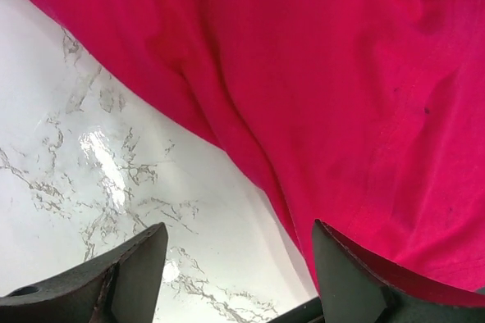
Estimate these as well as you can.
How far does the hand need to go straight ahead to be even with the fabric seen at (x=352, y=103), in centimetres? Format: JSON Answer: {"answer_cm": 7.9}
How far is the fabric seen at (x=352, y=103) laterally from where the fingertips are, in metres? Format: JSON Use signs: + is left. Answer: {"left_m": -0.067}
